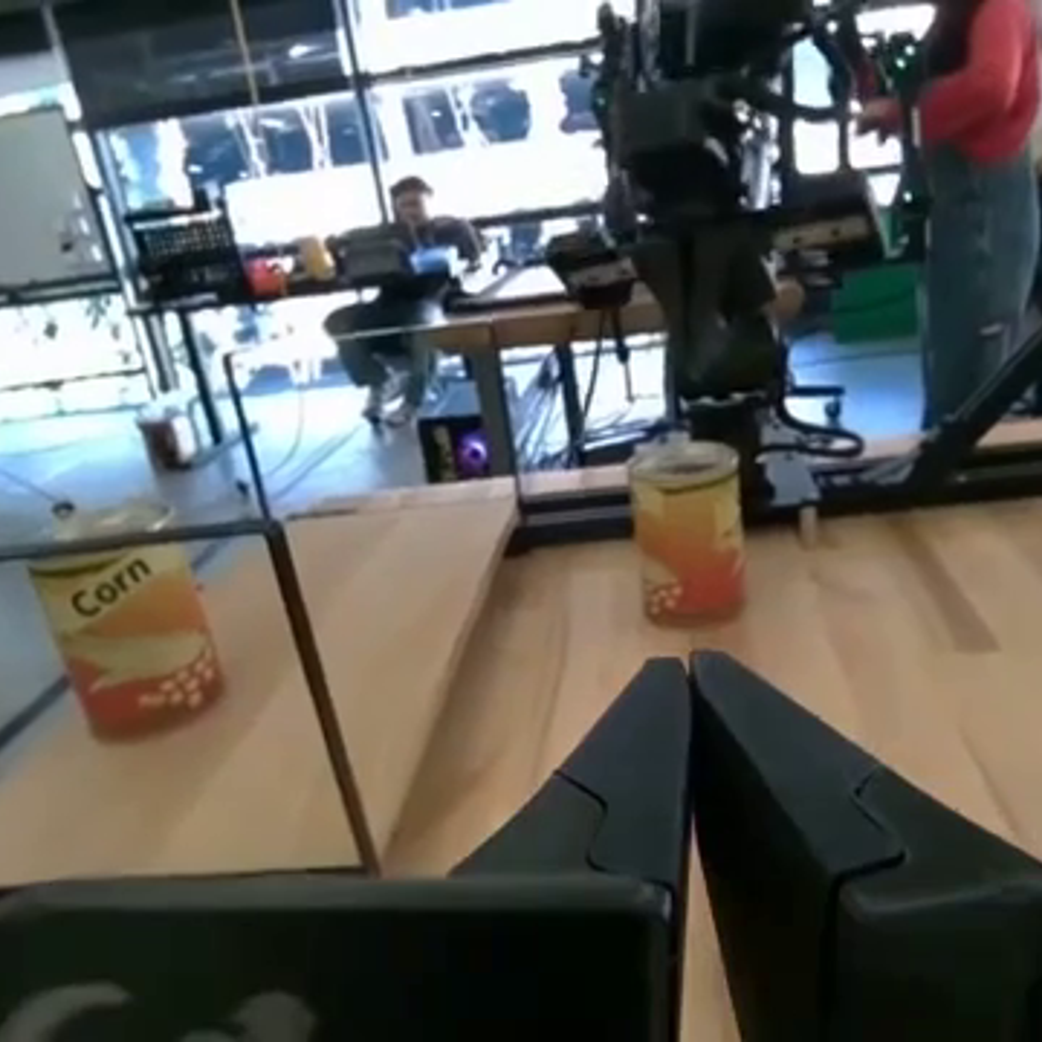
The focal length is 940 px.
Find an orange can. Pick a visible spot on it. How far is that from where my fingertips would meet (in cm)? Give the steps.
Where the fingertips would meet: at (680, 693), depth ≈ 11.0 cm
Orange can: at (684, 473), depth ≈ 54.5 cm
Ahead = object depth − fingertip depth = 54.5 − 11.0 = 43.5 cm
Right of the fingertips ≈ 4.2 cm
Down from the fingertips ≈ -5.2 cm
Total distance = √(ahead² + right² + down²) = √(43.5² + 4.2² + (-5.2)²) = 44.0 cm
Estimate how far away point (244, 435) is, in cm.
355.0
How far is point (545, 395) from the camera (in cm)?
281.4
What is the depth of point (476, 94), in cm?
359.0
